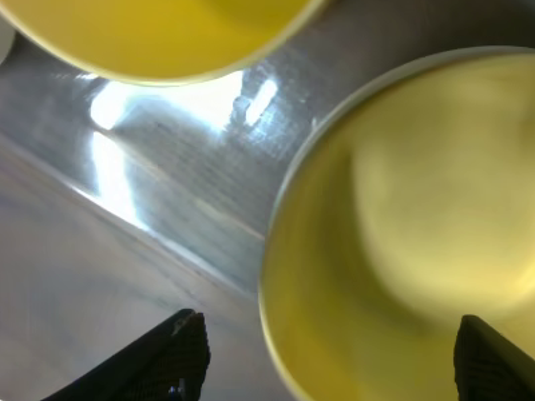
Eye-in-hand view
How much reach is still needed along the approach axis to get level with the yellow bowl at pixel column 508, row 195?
Something like 0.067 meters.
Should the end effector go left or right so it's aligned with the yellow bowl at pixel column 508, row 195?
From what I can see, right.
